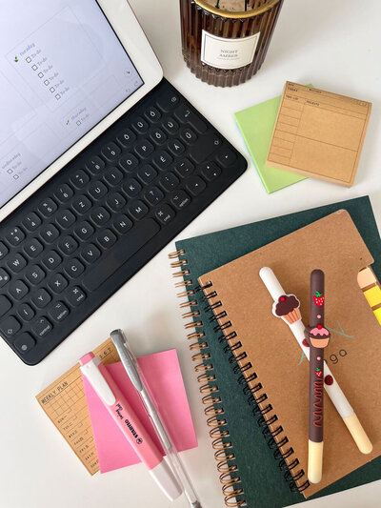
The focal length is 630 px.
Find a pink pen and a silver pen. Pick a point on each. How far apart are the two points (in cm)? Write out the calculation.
Pink pen: at (129, 423), depth ≈ 47.9 cm
Silver pen: at (152, 414), depth ≈ 47.8 cm
Gap in the image plane ≈ 1.9 cm
Depth gap = 47.9 − 47.8 = 0.1 cm
Total distance = √(gap in the image plane² + depth gap²) = √(1.9² + 0.1²) = 1.9 cm
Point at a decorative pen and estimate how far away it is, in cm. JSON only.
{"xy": [316, 375], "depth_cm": 47.0}
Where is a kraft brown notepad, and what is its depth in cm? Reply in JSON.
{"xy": [318, 133], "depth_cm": 51.2}
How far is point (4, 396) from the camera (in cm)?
49.9
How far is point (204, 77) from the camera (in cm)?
52.4
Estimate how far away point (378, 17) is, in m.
0.54
